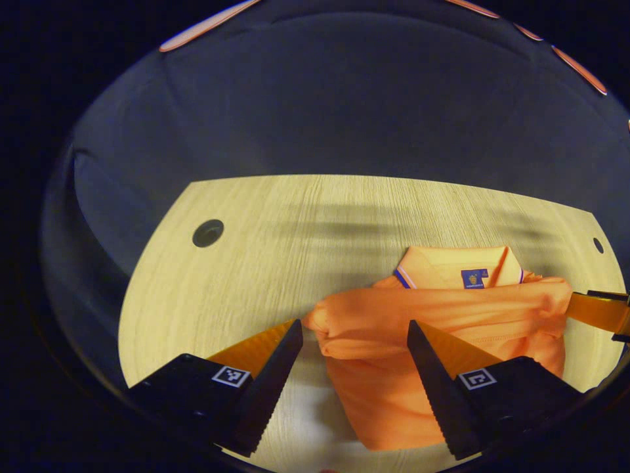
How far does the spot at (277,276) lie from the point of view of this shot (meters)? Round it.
Roughly 0.25 metres
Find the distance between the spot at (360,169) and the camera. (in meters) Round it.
Roughly 0.32 metres
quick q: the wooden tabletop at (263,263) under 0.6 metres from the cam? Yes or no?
Yes
